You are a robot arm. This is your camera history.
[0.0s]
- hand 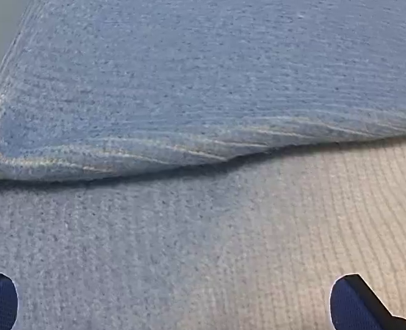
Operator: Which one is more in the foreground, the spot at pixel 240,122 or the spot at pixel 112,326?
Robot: spot at pixel 112,326
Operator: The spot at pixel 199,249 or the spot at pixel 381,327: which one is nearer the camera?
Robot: spot at pixel 381,327
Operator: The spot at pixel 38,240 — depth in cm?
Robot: 17.1
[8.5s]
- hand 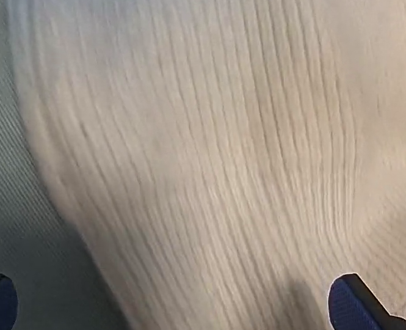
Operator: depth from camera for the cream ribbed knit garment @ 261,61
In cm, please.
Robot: 14.6
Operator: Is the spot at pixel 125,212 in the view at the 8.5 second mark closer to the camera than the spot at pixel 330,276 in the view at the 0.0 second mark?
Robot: yes
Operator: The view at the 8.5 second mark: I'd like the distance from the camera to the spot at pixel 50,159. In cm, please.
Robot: 11.6
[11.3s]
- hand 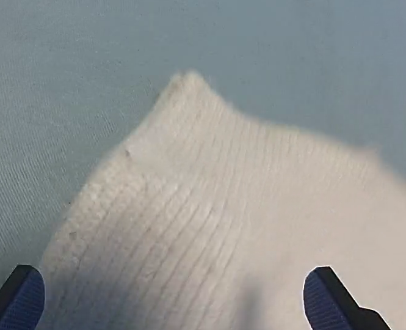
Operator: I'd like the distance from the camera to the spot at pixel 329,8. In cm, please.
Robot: 30.2
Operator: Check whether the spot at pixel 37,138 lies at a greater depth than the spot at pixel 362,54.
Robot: no
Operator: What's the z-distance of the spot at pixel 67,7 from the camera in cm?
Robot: 20.8
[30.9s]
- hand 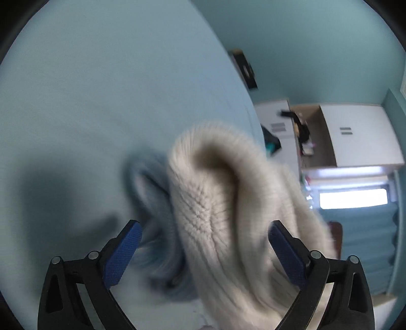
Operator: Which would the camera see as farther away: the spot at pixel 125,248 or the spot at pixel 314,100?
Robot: spot at pixel 314,100
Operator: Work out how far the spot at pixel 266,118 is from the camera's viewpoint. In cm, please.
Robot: 148.1
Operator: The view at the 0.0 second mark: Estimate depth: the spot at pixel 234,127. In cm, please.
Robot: 19.3
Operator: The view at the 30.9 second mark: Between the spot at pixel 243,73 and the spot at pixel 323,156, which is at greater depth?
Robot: spot at pixel 323,156
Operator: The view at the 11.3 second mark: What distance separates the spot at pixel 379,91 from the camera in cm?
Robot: 28.1
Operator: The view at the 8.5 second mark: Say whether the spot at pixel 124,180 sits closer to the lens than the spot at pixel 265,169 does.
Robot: yes
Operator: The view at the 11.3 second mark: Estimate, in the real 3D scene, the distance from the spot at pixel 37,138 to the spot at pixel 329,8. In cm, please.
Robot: 26.6
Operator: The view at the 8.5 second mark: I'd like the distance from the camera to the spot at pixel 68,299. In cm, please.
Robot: 11.7
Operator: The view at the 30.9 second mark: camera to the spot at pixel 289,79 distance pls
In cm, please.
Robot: 114.3
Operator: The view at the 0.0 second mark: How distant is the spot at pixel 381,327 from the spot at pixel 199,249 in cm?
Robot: 10.6
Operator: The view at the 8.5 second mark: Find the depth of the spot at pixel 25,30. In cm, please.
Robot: 11.4
